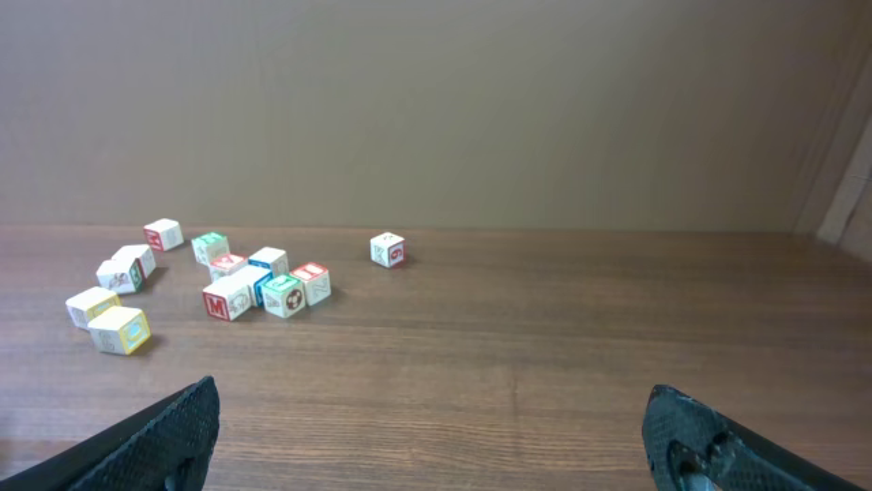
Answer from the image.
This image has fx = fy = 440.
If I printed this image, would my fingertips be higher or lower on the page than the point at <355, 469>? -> higher
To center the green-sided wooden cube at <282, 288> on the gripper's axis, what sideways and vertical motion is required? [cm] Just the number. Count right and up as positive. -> (-14.7, -14.6)
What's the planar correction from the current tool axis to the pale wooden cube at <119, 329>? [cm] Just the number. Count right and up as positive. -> (-26.9, -15.0)
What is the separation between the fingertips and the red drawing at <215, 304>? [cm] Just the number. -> 39.4
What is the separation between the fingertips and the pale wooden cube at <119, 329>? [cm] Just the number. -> 38.8
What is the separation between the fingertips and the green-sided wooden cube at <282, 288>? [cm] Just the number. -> 36.4
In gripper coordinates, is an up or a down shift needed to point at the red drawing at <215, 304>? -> down
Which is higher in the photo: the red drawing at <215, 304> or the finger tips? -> the red drawing at <215, 304>
